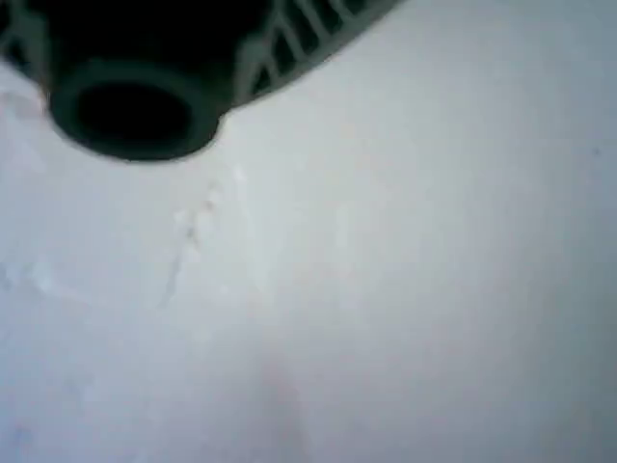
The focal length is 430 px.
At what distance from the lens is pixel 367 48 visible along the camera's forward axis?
19.1 cm

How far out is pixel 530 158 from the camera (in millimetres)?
205

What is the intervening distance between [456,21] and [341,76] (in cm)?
5.4

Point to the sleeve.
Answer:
(134, 111)

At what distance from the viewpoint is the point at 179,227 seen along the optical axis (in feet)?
0.718

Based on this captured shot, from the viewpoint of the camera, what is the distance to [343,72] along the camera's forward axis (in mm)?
194

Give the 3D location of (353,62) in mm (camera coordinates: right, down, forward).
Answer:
(15, -75, 193)

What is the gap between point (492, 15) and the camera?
18.8 centimetres

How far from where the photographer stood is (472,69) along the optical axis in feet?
0.634

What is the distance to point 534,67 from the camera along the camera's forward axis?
0.634ft

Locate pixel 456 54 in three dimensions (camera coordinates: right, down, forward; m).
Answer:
(0.060, -0.078, 0.191)

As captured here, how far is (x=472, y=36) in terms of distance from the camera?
18.9 centimetres
